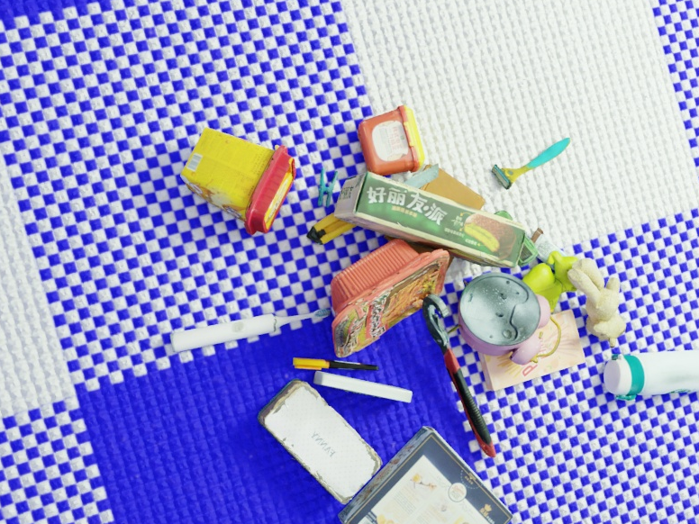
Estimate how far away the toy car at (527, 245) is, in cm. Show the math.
Edges: (504, 210), (528, 264)
Real span across the view ≈ 8.8 cm
Span in pixels = √((528 - 504)² + (264 - 210)²) = 59 px
Focal length ≈ 830 px
Depth = focal length × real span / span in pixels = 830 × 8.8 / 59 = 123.8 cm
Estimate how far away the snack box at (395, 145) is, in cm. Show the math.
Edges: (397, 107), (415, 171)
Real span across the view ≈ 9.5 cm
Span in pixels = √((415 - 397)² + (171 - 107)²) = 66 px
Depth = focal length × real span / span in pixels = 830 × 9.5 / 66 = 119.5 cm
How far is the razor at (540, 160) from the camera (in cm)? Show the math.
Edges: (491, 173), (570, 142)
Real span across the view ≈ 12.7 cm
Span in pixels = √((570 - 491)² + (173 - 142)²) = 85 px
Depth = focal length × real span / span in pixels = 830 × 12.7 / 85 = 124.0 cm
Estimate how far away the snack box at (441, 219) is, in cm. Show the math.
Edges: (340, 192), (521, 251)
Real span across the view ≈ 25.9 cm
Span in pixels = √((521 - 340)² + (251 - 192)²) = 190 px
Depth = focal length × real span / span in pixels = 830 × 25.9 / 190 = 113.1 cm
